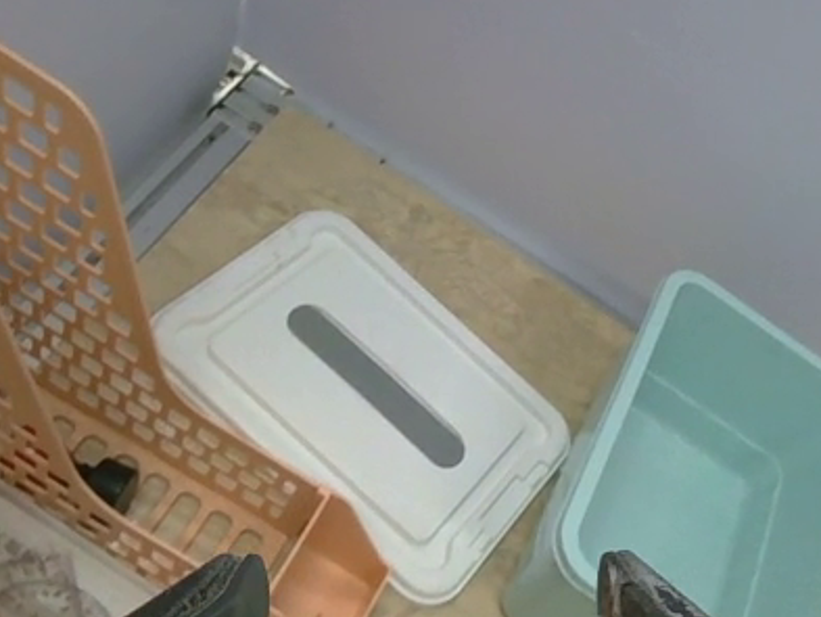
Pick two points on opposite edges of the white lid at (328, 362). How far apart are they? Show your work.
Actual size ≈ 28.7 cm
Endpoints: (226, 268), (506, 527)
Size in the image = √((506 − 226)² + (527 − 268)²) = 381 px
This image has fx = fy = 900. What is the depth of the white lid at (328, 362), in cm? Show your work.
Distance from the camera = focal length × actual size / size in the image = 900 × 28.7 / 381 = 67.8 cm
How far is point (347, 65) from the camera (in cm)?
76.8
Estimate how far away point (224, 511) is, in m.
0.60
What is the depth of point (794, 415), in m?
0.73
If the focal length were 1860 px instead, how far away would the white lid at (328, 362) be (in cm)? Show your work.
Distance from the camera = focal length × actual size / size in the image = 1860 × 28.7 / 381 = 140.1 cm
